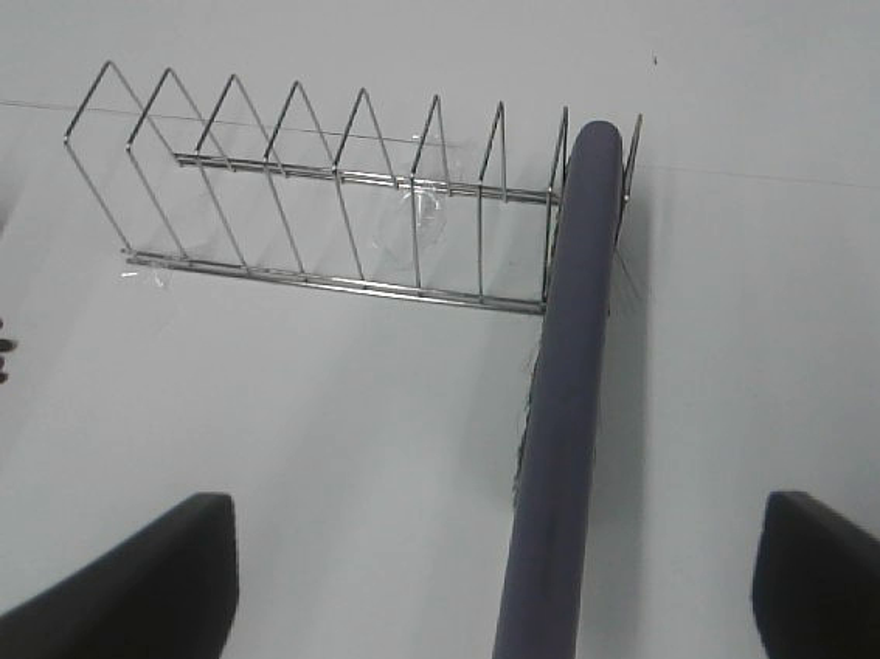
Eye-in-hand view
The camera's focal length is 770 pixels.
[request] Estimate the distance between the fingertips and the brush handle.
Options: 172.4 cm | 21.0 cm | 85.5 cm | 42.4 cm
[reply] 21.0 cm
